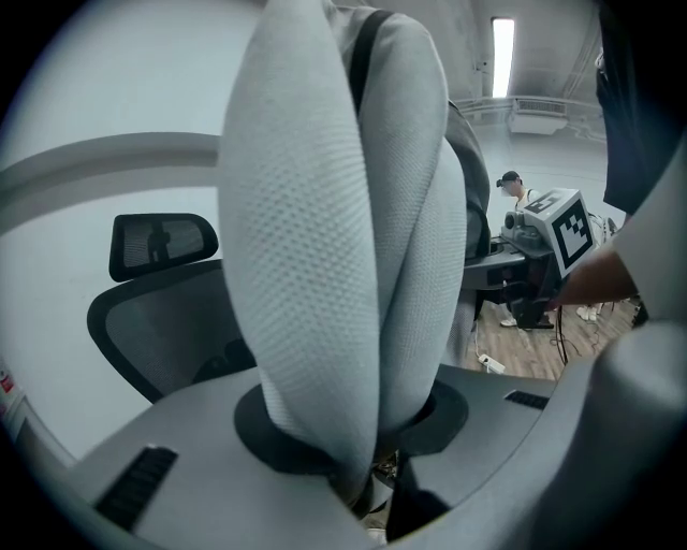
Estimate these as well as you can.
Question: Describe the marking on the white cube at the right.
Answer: Black-and-white square marker pattern

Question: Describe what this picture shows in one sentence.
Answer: A fisheye view from a gripper shows pale textured fabric-like pieces up close, with a black mesh chair, a person in a cap, and a device bearing a black-and-white marker cube in a white-walled room.

Question: Depth comparison between pixel 208,191 and pixel 422,234: which is farther?
Answer: Pixel 208,191 is more distant.

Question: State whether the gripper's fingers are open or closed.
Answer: Closed or nearly closed

Question: what is distance between the point at 321,269 and pixel 223,333
Answer: Roughly 22.8 inches.

